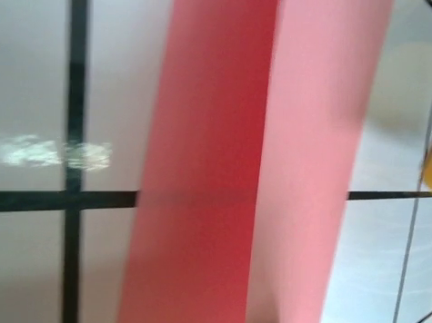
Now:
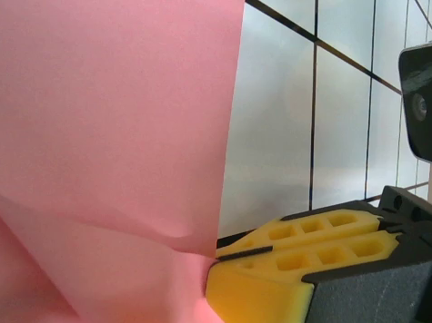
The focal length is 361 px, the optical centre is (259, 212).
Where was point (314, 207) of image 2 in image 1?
[422, 185]
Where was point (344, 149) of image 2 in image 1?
out of view
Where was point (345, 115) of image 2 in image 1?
out of view
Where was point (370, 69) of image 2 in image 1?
out of view
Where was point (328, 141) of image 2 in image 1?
out of view
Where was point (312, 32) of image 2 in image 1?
out of view
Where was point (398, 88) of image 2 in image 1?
out of view
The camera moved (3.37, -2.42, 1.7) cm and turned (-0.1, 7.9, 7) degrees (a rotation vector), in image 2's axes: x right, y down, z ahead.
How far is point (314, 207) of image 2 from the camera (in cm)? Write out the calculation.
Match in image 1: (422, 185)
Lens distortion: small
With the camera's turn undone = (422, 185) rotated by (0.1, -7.9, -7) degrees = (361, 170)
Parallax in x = 361 - 314 = 47 px
Pixels from centre = 361 - 259 = 102 px
Depth = (focal length * move right - pixels from centre * move ahead) / parallax = (361 * 3.37 - 102 * 1.7) / 47 = (1216.57 - 173.4) / 47 = 1043.17 / 47 = 22.2 cm
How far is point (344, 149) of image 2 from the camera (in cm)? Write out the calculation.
Match in image 1: out of view, so can't triangulate
Estimated depth ~ 24.9 cm
